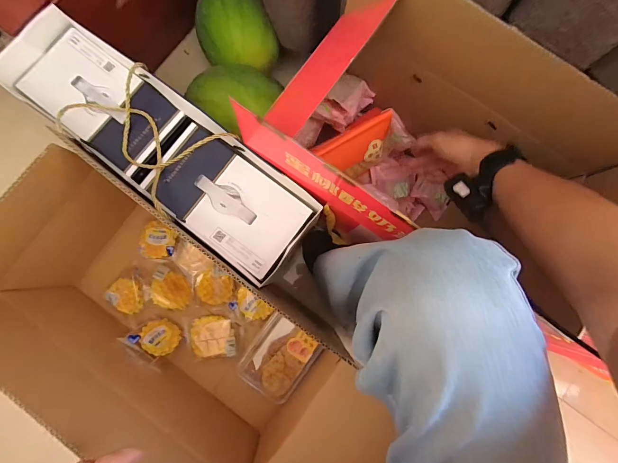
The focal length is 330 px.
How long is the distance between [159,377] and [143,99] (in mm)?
481

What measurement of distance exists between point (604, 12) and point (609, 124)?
0.636 feet

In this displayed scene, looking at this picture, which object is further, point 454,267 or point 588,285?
point 588,285

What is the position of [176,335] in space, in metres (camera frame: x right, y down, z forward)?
(-0.268, 0.211, 0.658)

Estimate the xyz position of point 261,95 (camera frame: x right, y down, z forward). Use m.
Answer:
(-0.085, -0.245, 0.586)

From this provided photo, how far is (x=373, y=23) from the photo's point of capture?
39.6cm

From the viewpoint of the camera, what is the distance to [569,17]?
302 millimetres

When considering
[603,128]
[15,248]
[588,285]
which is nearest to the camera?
[588,285]

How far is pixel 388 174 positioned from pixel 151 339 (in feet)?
1.889

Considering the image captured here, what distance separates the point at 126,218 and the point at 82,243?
100mm

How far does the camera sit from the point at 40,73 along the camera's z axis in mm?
511

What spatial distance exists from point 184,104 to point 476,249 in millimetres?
453

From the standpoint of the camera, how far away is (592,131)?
1.428ft

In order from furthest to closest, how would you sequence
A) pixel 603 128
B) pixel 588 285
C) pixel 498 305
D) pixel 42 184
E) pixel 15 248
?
pixel 15 248
pixel 42 184
pixel 603 128
pixel 588 285
pixel 498 305

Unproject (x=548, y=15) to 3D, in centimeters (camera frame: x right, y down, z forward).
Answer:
(23.5, -21.2, 32.0)

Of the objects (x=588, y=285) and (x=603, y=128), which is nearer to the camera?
(x=588, y=285)

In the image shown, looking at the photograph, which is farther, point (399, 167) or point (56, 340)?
point (399, 167)

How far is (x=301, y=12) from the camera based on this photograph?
20.89 inches

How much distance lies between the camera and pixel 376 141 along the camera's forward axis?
1.944ft

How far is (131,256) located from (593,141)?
88.6cm

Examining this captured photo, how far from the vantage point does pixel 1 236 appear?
47.1 cm

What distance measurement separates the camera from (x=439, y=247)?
23.2 cm

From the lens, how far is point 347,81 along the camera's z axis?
553 millimetres
